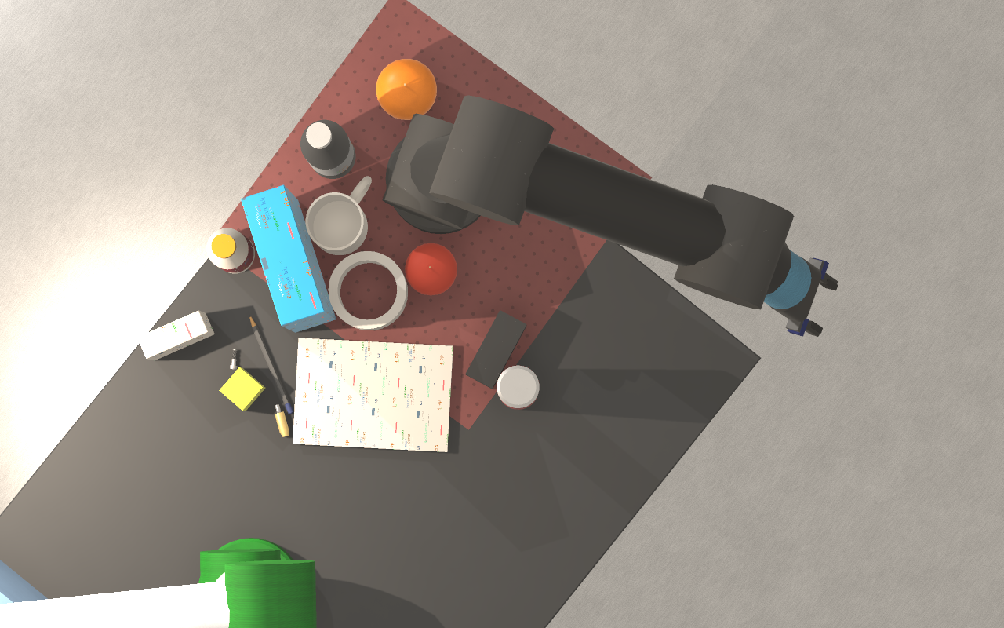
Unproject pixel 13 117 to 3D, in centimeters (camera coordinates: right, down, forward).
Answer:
(-81.1, -32.6, 428.2)

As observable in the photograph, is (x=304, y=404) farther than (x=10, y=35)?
No

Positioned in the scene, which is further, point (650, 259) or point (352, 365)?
point (650, 259)

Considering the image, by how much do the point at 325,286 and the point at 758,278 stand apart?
654 mm

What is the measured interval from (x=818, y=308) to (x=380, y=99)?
3.942ft

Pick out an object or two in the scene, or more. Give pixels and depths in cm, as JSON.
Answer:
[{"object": "bottle", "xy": [230, 250], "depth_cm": 320.9}, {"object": "mug", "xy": [339, 220], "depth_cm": 333.9}]

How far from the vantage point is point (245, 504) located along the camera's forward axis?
3.326 metres

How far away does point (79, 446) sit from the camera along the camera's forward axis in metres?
3.331

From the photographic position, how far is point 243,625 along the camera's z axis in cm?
279.5

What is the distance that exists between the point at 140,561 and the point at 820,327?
92.2 centimetres

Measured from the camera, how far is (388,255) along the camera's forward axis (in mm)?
3340

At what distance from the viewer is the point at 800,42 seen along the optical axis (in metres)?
4.277

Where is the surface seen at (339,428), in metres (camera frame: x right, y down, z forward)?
(-0.210, 0.147, 3.319)

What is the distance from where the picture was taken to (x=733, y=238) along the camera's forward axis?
9.615 feet

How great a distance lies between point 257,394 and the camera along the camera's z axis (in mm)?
3307

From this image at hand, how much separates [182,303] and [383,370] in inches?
10.85

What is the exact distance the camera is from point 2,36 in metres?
4.289
